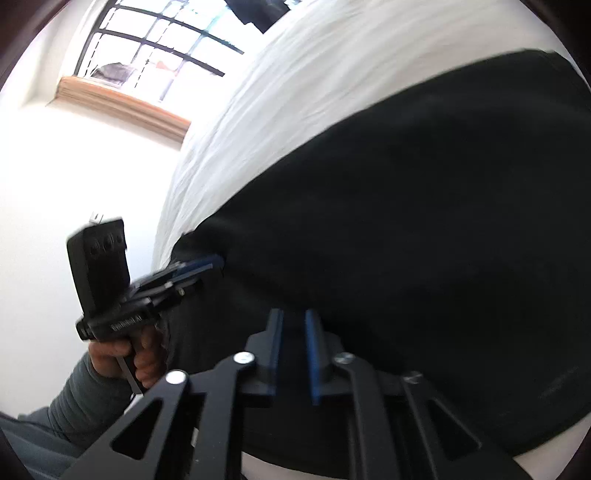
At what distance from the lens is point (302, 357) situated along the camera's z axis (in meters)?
0.119

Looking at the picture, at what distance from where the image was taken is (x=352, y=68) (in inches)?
6.03

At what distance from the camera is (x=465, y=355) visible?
0.220 ft

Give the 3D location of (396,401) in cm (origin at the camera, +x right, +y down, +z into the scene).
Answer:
(3.5, 5.0, 6.1)

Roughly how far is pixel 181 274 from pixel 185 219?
0.218 metres

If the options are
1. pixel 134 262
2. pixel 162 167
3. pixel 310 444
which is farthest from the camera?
pixel 162 167

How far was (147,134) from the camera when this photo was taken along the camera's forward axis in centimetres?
157.0

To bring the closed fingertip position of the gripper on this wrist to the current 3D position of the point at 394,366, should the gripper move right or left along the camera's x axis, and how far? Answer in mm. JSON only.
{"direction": "right", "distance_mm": 45}

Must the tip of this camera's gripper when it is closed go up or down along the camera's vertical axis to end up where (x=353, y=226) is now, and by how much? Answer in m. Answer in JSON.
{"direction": "up", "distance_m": 0.051}

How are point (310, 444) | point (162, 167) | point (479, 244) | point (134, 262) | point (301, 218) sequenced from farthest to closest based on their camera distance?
point (162, 167)
point (134, 262)
point (301, 218)
point (310, 444)
point (479, 244)

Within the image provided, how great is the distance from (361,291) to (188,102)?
2.850 metres

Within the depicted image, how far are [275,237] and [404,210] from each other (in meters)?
0.087

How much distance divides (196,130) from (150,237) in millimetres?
812

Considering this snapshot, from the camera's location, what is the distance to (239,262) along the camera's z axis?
18.4 cm

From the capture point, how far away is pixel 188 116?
1.815m

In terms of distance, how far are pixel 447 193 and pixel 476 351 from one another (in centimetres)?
7.1

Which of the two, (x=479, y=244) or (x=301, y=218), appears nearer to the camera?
(x=479, y=244)

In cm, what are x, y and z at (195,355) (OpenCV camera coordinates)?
(-10.1, 10.4, 20.4)

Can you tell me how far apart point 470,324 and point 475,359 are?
0.051 ft

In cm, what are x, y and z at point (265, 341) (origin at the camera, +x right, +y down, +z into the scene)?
(-1.2, 3.7, 9.2)

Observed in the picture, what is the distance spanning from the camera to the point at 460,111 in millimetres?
80

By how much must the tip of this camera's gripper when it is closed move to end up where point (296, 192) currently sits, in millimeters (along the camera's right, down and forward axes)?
(0, -79, 27)

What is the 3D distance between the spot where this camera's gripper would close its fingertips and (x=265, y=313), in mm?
29

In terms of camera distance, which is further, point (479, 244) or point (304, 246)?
point (304, 246)

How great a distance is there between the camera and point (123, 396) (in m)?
0.165

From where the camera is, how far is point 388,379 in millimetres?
69

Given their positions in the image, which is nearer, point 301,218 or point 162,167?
point 301,218
